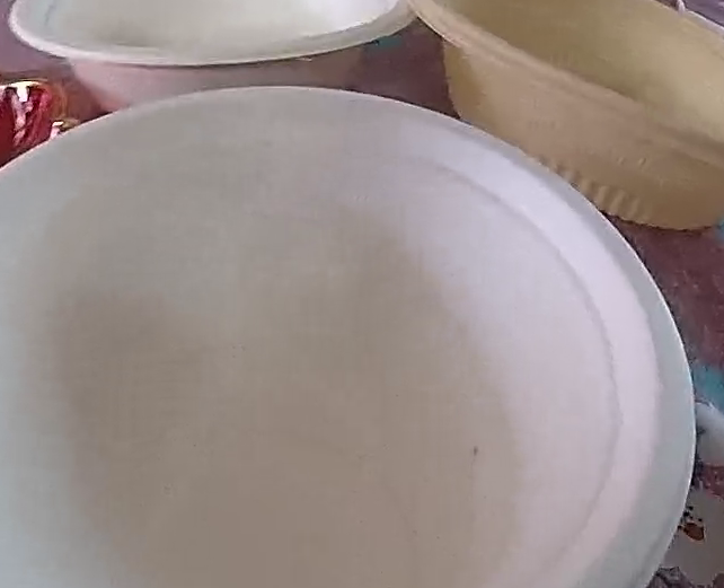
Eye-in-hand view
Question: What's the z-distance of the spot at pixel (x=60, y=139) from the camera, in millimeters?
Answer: 136

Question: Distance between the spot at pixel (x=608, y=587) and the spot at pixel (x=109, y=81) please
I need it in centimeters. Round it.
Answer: 18

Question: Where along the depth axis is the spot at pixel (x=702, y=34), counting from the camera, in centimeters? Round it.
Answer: 25

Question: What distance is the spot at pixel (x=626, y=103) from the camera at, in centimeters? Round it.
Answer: 16

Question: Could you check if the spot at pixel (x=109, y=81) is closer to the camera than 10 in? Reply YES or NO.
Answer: YES.

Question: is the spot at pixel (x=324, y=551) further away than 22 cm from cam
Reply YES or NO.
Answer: NO.

